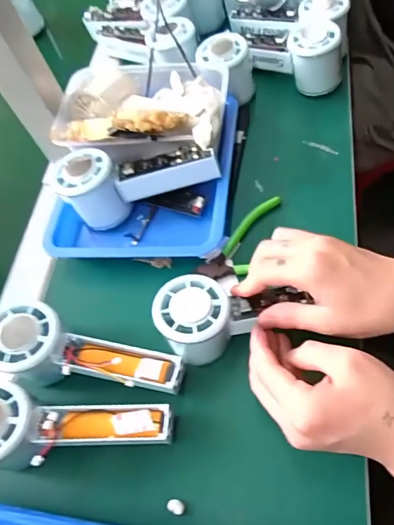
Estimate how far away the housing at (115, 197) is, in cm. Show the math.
Opposite edges: (80, 218), (212, 154)
True span ≈ 14.3 cm
Span in pixels = √((212 - 80)² + (218 - 154)²) = 147 px
Focal length ≈ 430 px
Depth = focal length · true span / span in pixels = 430 · 14.3 / 147 = 41.8 cm
